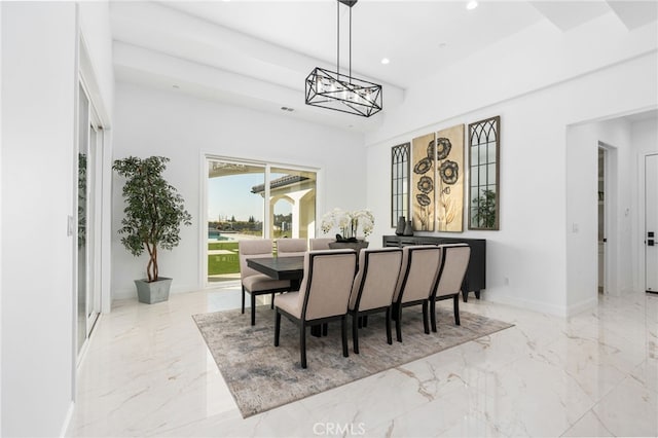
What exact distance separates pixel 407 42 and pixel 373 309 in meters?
3.53

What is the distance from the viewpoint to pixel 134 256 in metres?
4.59

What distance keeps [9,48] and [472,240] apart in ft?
15.4

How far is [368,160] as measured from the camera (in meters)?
6.90

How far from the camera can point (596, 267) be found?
4.36 meters

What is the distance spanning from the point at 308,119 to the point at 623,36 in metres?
4.38

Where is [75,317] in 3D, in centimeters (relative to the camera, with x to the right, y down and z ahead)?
(-147, 57, 187)

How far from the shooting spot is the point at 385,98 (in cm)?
559

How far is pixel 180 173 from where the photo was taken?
16.2ft

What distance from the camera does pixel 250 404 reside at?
193cm

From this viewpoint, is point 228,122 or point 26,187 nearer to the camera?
point 26,187

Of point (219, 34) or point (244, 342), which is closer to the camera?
point (244, 342)

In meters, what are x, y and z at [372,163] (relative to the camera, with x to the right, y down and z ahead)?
(0.92, -1.16, 6.77)

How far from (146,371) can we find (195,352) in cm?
42

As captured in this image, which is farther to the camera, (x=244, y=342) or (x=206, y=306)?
(x=206, y=306)

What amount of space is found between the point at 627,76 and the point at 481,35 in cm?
164

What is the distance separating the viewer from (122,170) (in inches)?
161

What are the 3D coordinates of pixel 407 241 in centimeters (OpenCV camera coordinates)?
(130, 36, 531)

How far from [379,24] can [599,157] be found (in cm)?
409

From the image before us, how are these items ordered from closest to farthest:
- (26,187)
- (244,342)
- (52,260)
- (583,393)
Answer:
(26,187) → (52,260) → (583,393) → (244,342)

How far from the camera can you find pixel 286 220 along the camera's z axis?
610 centimetres

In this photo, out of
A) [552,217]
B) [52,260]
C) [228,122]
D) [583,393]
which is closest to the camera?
[52,260]

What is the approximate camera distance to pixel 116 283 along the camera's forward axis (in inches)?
177
